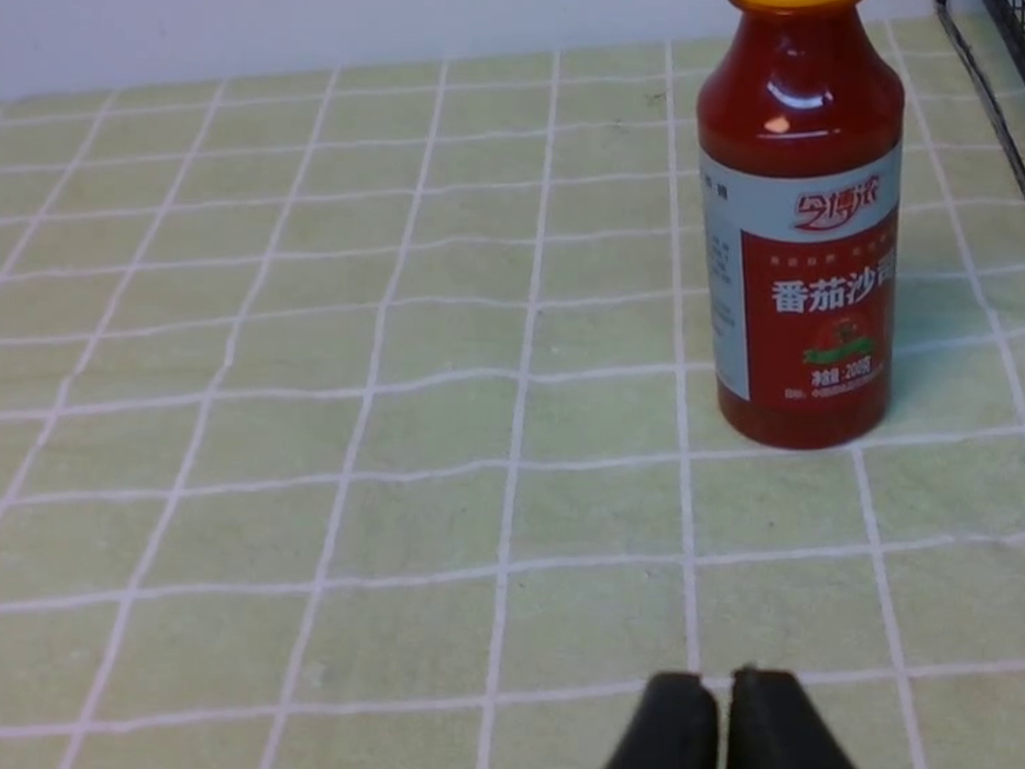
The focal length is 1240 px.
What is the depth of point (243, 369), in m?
0.395
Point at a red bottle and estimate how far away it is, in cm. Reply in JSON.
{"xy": [802, 94], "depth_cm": 29.0}
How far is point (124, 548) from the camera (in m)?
0.338
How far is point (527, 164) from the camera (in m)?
0.482
